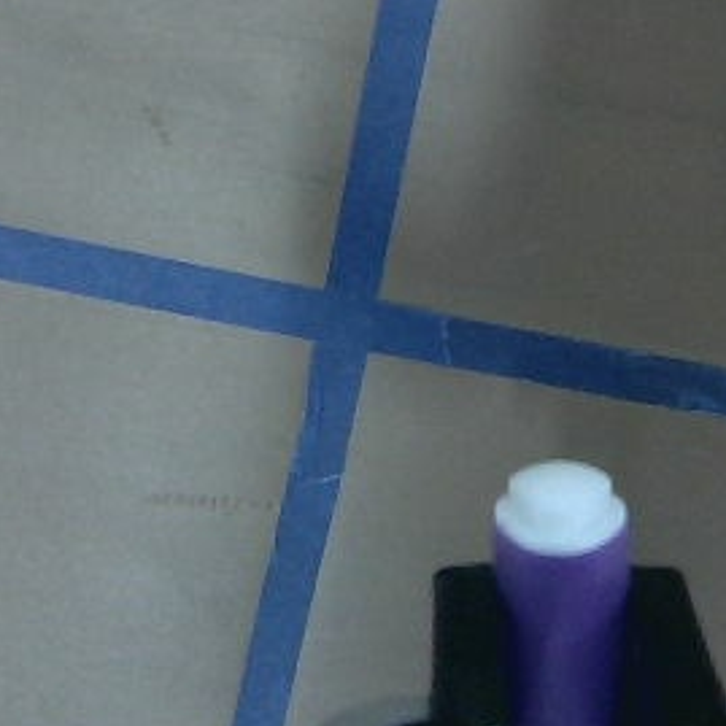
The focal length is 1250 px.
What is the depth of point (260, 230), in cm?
22.9
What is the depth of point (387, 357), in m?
0.236
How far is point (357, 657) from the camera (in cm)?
24.8
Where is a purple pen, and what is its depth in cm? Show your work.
Location: (557, 514)
Edges: (511, 650), (619, 650)
Apparent size = 619 - 511 = 108 px
Actual size: about 1.2 cm
Depth = focal length * actual size / apparent size = 1250 * 1.2 / 108 = 13.9 cm
